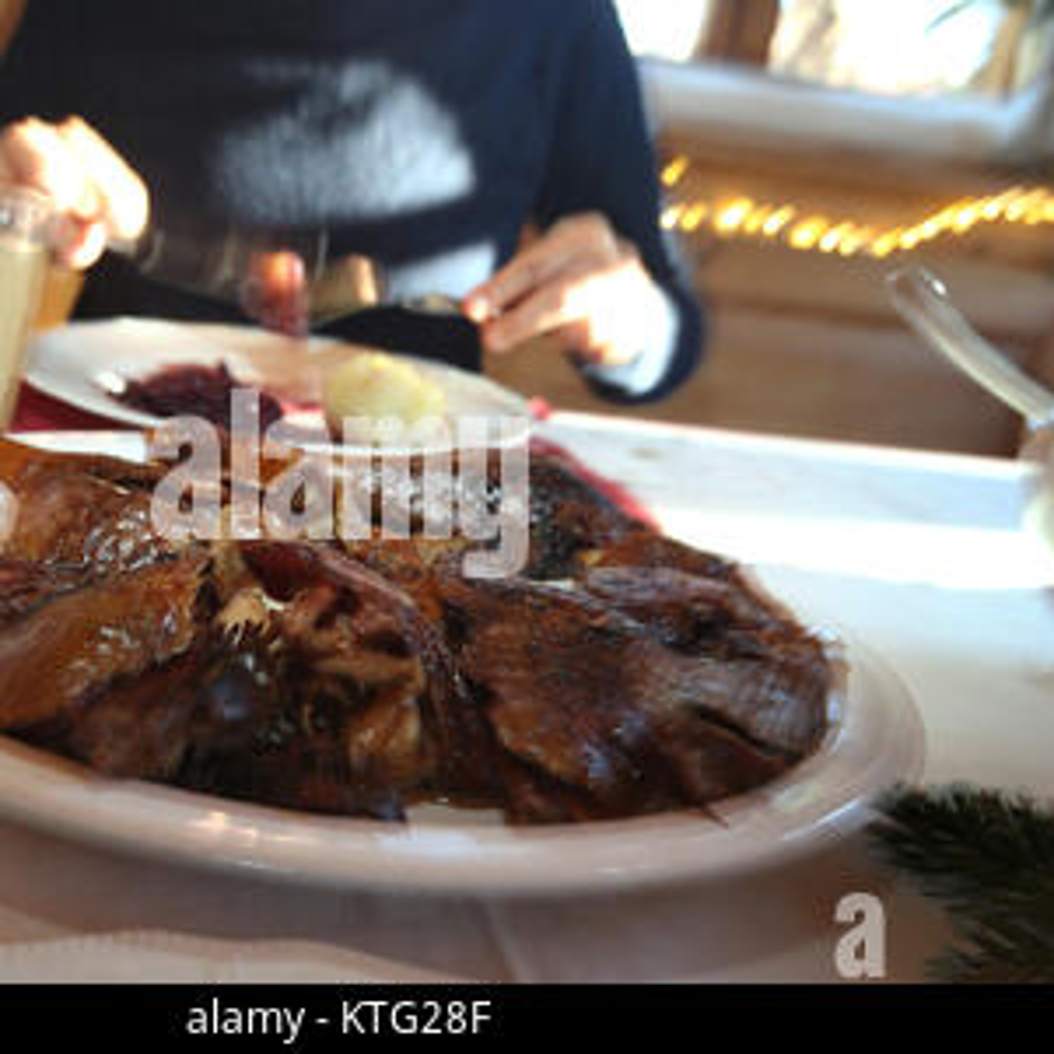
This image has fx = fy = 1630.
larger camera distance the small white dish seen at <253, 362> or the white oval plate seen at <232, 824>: small white dish
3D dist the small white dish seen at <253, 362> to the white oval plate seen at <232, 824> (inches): 21.6
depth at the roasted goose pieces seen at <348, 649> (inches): 17.6
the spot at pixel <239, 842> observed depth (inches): 15.4
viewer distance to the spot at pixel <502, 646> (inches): 18.2
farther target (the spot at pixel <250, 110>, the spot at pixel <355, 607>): spot at pixel <250, 110>
